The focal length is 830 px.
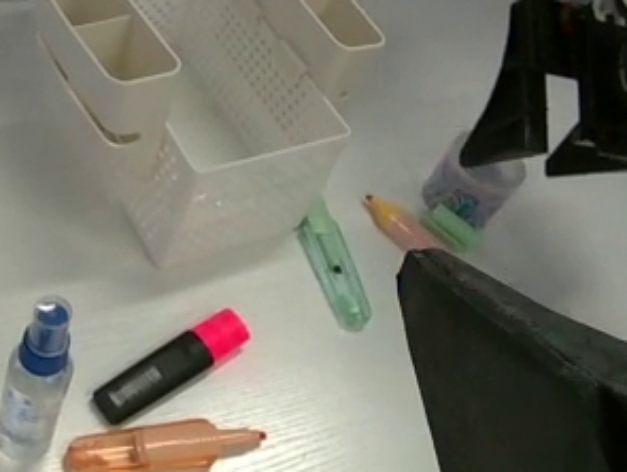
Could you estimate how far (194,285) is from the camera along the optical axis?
0.547 meters

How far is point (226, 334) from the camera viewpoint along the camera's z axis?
20.29 inches

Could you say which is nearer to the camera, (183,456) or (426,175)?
(183,456)

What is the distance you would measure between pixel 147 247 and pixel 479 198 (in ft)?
0.829

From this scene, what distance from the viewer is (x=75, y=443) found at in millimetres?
446

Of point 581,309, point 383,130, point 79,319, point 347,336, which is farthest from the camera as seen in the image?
point 383,130

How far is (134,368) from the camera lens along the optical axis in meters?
0.481

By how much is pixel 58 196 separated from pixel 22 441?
0.607 ft

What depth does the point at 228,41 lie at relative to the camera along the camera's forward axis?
0.613m

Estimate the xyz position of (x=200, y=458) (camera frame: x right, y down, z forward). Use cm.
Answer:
(-6.3, 12.3, 46.8)

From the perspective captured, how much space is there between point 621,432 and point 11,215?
499mm

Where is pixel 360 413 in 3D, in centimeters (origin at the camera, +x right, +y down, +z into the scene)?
(2.7, 10.9, 53.6)

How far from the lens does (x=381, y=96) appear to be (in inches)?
28.96

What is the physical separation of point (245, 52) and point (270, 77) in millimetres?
29

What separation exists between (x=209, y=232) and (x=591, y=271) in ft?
1.059

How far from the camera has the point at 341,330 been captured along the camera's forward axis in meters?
0.568

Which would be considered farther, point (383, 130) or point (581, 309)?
point (383, 130)

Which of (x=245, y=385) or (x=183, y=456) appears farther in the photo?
(x=245, y=385)

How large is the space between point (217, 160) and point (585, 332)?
1.730 ft

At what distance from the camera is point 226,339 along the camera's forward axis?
1.686 ft

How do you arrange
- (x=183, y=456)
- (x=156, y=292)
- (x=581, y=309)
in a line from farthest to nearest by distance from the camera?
(x=581, y=309), (x=156, y=292), (x=183, y=456)

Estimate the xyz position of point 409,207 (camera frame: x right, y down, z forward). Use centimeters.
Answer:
(7.2, -2.3, 66.2)

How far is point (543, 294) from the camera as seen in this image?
2.155 ft
